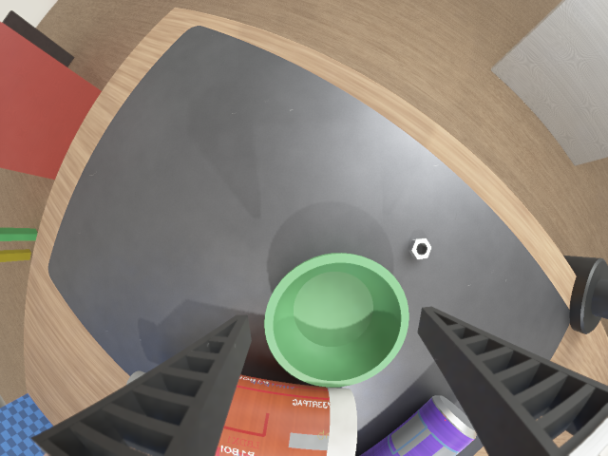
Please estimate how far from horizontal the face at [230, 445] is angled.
23 degrees

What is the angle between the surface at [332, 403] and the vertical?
9 degrees

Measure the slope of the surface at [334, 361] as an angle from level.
68 degrees

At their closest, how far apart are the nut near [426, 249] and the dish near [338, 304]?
3 cm

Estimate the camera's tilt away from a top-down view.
2 degrees

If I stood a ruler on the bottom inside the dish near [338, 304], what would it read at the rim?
3 cm

